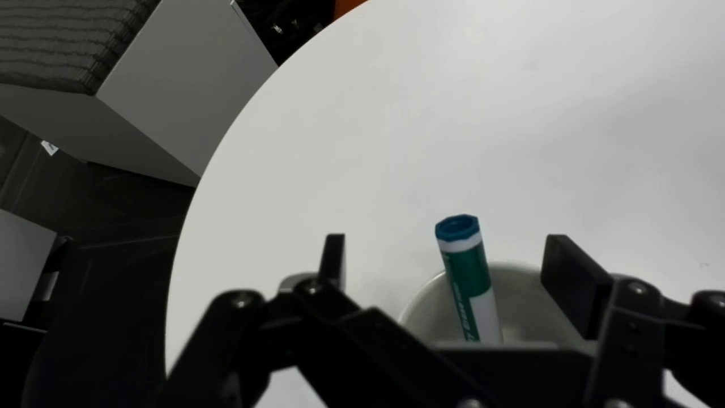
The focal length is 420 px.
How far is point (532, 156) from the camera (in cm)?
31.3
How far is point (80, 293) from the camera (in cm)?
127.5
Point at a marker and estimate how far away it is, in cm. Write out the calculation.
Position in the image: (470, 277)
Opposite edges: (450, 285), (490, 276)
Apparent size = sqrt((490 - 450)^2 + (285 - 276)^2) = 41 px
True size ≈ 1.7 cm
Depth = focal length * true size / apparent size = 420 * 1.7 / 41 = 17.4 cm
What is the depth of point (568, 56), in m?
0.344
